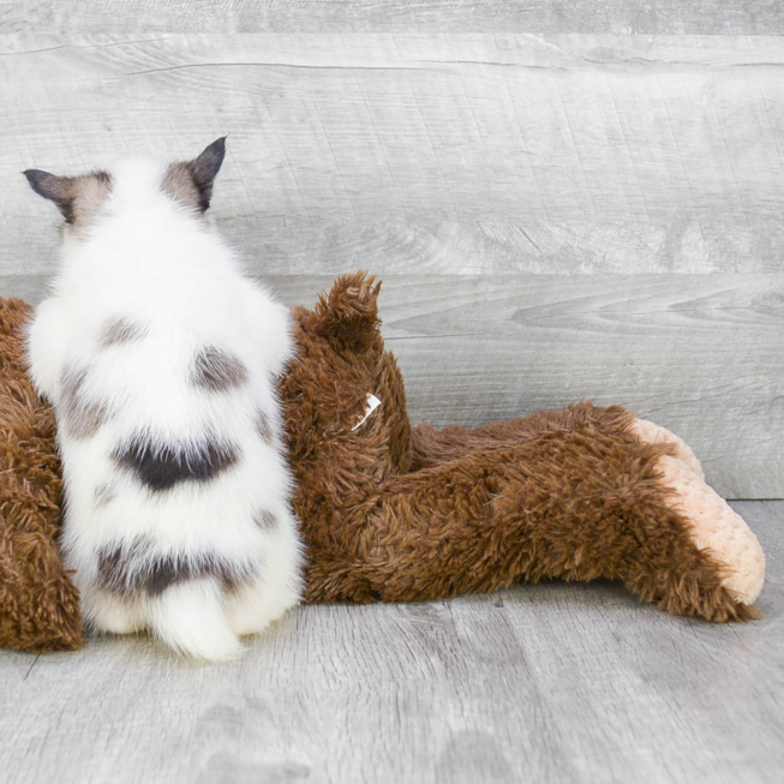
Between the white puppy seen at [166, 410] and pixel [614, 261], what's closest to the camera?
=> the white puppy seen at [166, 410]
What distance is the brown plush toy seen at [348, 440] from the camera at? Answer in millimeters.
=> 725 mm
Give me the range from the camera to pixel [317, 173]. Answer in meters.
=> 0.850 m
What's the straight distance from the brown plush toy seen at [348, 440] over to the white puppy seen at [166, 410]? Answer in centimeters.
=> 12.9 cm
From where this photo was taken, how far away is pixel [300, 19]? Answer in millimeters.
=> 835 mm
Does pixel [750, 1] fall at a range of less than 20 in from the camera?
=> no
